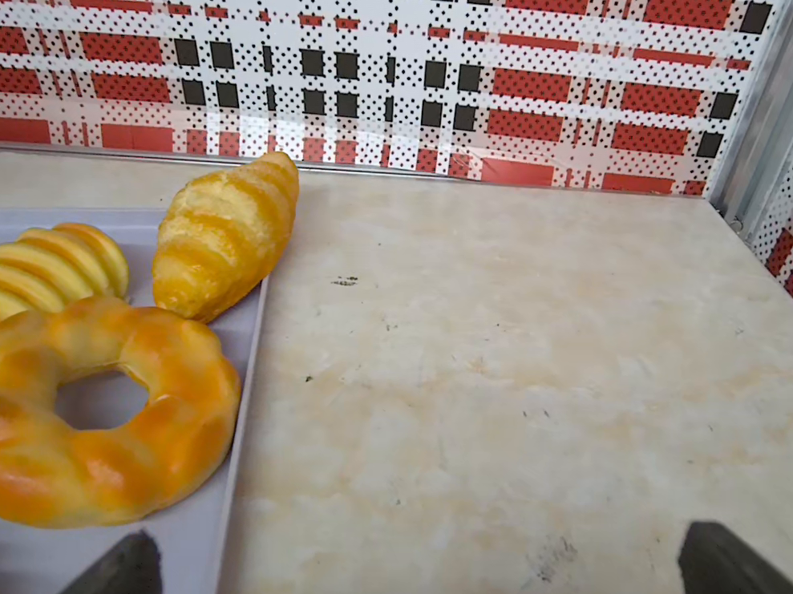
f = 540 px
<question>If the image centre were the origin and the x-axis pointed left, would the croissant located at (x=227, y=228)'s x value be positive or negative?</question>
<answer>positive</answer>
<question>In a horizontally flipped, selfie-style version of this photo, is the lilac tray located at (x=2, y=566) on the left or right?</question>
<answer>right</answer>
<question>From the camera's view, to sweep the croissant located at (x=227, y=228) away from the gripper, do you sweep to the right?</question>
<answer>no</answer>
